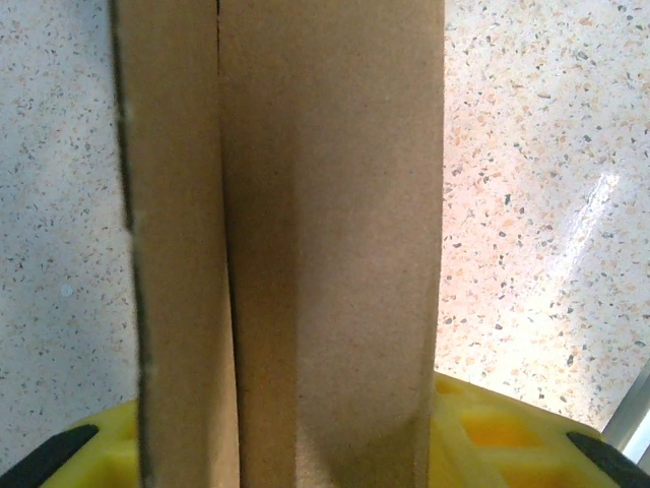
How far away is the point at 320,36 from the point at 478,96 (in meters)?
0.166

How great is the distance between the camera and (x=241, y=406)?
0.251ft

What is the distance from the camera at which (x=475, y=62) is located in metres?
0.201

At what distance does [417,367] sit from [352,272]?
20 millimetres

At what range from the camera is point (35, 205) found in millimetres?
228

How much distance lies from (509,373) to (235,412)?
0.557 feet

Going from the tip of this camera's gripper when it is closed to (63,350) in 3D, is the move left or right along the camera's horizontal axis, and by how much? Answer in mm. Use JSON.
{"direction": "left", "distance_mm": 152}

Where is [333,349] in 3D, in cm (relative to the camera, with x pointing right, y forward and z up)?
(0.1, 6.6, -1.8)

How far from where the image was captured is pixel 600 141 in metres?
0.194

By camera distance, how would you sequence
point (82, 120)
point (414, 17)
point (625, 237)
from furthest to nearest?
point (82, 120), point (625, 237), point (414, 17)

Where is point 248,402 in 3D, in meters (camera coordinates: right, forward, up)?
(-0.014, 0.071, -0.029)

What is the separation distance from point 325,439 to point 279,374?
1.4cm

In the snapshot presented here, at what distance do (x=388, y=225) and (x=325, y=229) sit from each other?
0.034ft

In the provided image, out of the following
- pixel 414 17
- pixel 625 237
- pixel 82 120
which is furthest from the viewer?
pixel 82 120

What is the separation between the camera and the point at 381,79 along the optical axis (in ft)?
0.206

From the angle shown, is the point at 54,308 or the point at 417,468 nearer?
the point at 417,468

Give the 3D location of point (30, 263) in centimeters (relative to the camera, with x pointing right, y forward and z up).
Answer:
(-17.1, 22.8, -1.2)

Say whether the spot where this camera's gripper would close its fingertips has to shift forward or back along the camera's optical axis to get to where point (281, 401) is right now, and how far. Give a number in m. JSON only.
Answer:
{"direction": "back", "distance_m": 0.025}

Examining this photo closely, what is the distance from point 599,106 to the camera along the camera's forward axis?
0.194 metres

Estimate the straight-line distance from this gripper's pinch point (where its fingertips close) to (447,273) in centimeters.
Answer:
12.6

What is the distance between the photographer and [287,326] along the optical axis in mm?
66

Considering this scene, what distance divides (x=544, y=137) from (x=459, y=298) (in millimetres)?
91

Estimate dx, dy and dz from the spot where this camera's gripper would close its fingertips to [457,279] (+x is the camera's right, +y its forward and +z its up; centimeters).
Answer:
(6.6, 10.8, 1.6)

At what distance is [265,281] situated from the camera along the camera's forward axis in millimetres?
65

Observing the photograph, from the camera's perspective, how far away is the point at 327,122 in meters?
0.062

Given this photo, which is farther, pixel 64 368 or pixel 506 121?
pixel 64 368

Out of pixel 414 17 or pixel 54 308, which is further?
pixel 54 308
